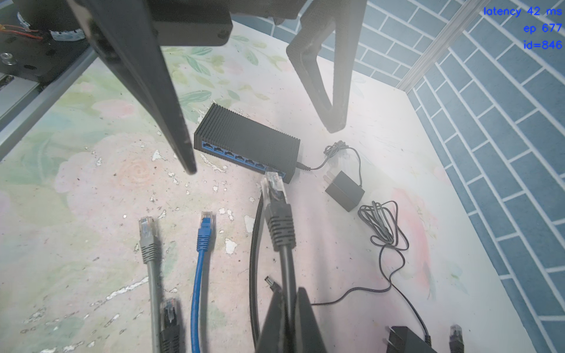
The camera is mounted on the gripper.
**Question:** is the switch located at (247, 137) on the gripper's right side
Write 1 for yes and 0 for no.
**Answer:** 0

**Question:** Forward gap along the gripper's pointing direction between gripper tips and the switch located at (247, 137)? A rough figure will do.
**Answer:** around 218 mm

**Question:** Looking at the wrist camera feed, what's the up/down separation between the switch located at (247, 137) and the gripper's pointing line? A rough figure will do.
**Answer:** up by 16 mm

